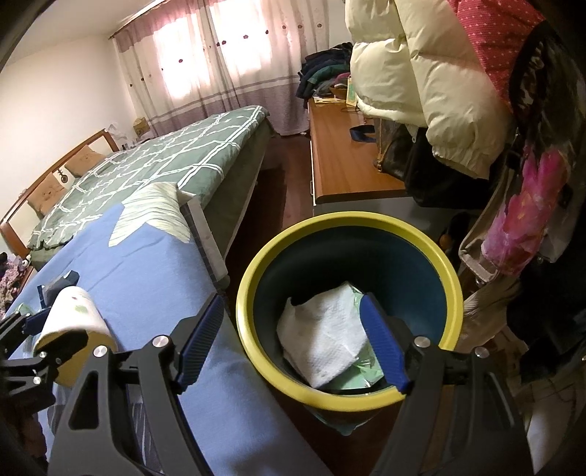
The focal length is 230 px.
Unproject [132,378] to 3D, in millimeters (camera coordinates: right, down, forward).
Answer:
(-59, 52, 56)

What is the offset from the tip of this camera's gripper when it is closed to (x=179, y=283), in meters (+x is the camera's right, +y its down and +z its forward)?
(-0.106, 0.006, 0.062)

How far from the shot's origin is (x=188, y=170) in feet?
2.90

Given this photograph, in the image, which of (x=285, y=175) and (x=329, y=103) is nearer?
(x=329, y=103)

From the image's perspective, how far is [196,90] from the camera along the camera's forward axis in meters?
2.33

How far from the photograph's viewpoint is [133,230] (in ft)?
0.86

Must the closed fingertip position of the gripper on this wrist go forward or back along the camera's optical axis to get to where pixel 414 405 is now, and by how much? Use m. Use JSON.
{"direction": "back", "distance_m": 0.087}

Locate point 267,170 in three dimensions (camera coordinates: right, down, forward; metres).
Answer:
(-0.234, -0.720, 2.255)

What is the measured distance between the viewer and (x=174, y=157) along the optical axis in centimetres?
116.0

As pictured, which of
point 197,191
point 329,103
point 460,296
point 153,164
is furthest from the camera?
point 329,103

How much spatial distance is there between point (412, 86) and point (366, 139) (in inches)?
24.81

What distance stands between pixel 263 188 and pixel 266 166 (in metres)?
0.43

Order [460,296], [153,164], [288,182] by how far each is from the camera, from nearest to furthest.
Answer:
[460,296]
[153,164]
[288,182]

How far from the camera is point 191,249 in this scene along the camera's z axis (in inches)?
9.82

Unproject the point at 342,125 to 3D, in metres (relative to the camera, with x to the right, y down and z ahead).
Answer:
(0.258, -0.559, 0.982)

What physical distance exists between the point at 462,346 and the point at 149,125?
12.675ft

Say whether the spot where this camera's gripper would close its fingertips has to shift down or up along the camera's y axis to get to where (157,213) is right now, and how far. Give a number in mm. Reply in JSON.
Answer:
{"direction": "up", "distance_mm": 74}

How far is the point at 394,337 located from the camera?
7.5 centimetres

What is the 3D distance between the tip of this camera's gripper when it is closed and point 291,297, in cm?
18.9

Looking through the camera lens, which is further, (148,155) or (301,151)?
(301,151)

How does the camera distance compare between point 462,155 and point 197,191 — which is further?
point 197,191

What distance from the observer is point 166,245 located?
0.23 m

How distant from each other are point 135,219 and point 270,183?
184.2cm

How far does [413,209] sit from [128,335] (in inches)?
25.75

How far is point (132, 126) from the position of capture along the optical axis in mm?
2519

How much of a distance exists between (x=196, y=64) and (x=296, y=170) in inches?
80.34

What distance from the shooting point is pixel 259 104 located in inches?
96.43
